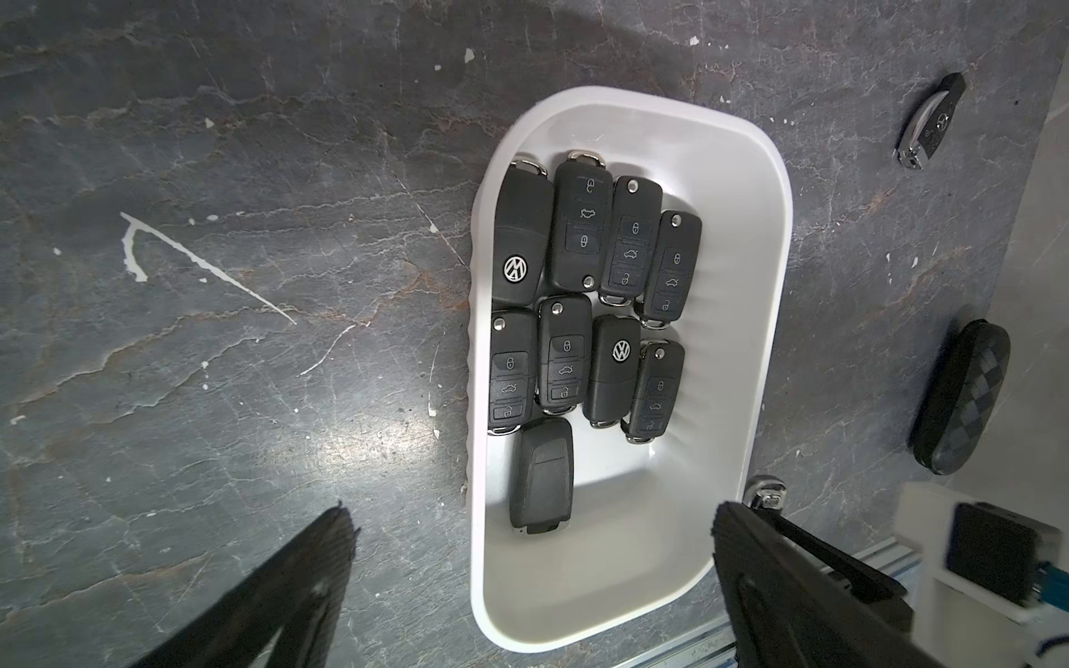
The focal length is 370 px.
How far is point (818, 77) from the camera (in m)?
0.263
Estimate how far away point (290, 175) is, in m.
0.162
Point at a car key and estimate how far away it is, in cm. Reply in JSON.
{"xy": [614, 355], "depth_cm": 22.3}
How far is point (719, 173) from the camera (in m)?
0.202
